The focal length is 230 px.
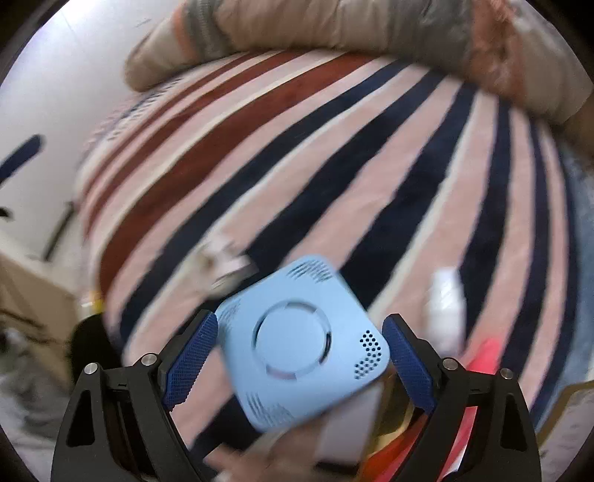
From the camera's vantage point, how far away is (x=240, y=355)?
0.345 feet

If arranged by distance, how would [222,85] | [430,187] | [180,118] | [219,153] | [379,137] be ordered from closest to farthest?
[430,187], [379,137], [219,153], [180,118], [222,85]

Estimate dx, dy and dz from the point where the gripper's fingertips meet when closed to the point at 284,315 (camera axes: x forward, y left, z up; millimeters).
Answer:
(-19, 7, 6)

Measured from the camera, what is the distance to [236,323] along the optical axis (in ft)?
0.378

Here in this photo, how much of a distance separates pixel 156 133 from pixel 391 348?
0.445 meters

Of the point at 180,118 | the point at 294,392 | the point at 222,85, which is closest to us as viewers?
the point at 294,392

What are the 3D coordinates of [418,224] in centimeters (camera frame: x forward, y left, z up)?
(15.3, -9.1, 2.2)

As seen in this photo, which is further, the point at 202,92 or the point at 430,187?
the point at 202,92

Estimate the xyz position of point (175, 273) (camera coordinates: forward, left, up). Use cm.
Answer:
(17.6, 10.3, -1.7)

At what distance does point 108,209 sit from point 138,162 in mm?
89

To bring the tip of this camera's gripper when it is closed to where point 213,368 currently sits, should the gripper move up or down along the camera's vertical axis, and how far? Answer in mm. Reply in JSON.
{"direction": "down", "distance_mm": 44}

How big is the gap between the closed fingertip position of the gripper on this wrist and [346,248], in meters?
0.059

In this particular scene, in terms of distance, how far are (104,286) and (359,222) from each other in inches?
10.90

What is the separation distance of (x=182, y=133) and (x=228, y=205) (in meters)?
0.197

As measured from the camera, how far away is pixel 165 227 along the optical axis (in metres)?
0.201

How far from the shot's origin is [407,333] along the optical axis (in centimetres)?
8.7

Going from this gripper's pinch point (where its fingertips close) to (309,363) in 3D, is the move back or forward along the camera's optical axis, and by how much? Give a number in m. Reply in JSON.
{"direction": "back", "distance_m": 0.033}

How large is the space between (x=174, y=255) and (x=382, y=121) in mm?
256

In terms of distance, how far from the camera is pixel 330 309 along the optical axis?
0.355ft

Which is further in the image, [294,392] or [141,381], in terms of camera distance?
[294,392]

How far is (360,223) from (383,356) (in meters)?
0.100

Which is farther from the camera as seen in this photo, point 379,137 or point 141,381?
point 379,137

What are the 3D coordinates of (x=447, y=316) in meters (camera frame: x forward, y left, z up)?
(0.106, -0.086, -0.036)

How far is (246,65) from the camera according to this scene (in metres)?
0.377

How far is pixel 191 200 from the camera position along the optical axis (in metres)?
0.208

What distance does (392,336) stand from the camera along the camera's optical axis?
94mm

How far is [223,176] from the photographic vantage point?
213 millimetres
